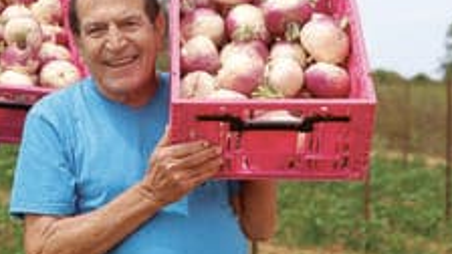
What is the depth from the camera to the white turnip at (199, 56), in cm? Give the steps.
Edges: (179, 55), (219, 55)
Actual span parallel to the image plane ≈ 8.7 cm
Span in the image = 219 - 179 = 40 px
Focal length ≈ 1100 px
Distance = focal length × actual span / span in the image = 1100 × 8.7 / 40 = 239.2 cm
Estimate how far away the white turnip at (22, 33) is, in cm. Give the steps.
Edges: (3, 33), (42, 33)
Actual span parallel to the image plane ≈ 10.3 cm
Span in the image = 42 - 3 = 39 px
Distance = focal length × actual span / span in the image = 1100 × 10.3 / 39 = 290.5 cm
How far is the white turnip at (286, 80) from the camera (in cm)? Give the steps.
Edges: (284, 57), (284, 98)
Actual span parallel to the image plane ≈ 8.9 cm
Span in the image = 98 - 57 = 41 px
Distance = focal length × actual span / span in the image = 1100 × 8.9 / 41 = 238.8 cm
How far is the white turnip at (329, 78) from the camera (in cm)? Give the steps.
Edges: (303, 79), (350, 79)
Actual span parallel to the image plane ≈ 10.1 cm
Span in the image = 350 - 303 = 47 px
Distance = focal length × actual span / span in the image = 1100 × 10.1 / 47 = 236.4 cm
